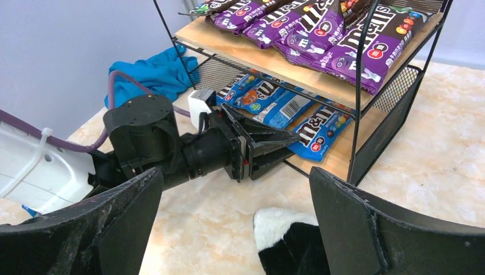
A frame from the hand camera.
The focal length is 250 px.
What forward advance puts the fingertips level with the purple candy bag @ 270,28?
7.3 inches
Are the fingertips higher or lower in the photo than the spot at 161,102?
lower
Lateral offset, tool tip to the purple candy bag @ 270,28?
1.4 inches to the right
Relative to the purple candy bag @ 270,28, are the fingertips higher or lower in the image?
lower
